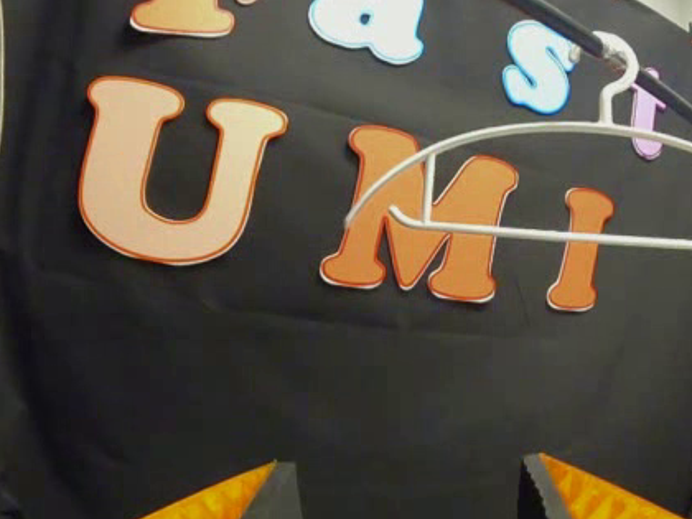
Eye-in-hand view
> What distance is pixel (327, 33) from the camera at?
The camera is 85.7 centimetres from pixel (327, 33).
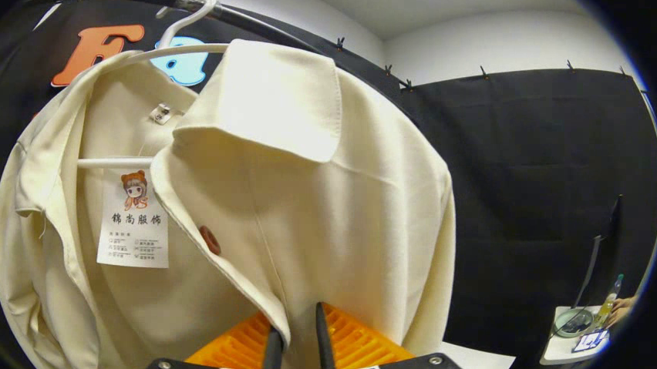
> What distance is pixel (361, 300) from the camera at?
The camera is 11.7 centimetres from pixel (361, 300).
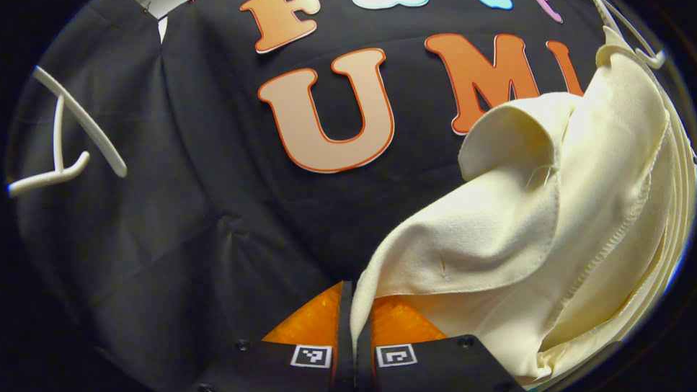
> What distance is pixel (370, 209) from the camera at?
The camera is 56.2 centimetres from pixel (370, 209).
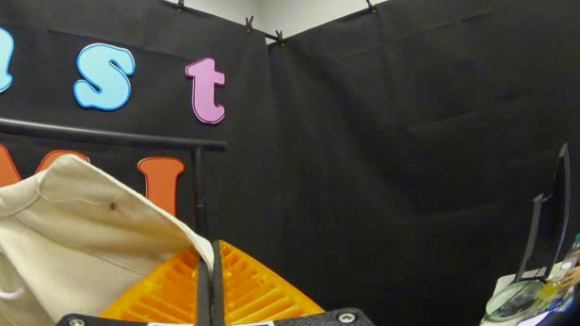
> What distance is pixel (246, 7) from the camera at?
The camera is 237.2 centimetres from pixel (246, 7).
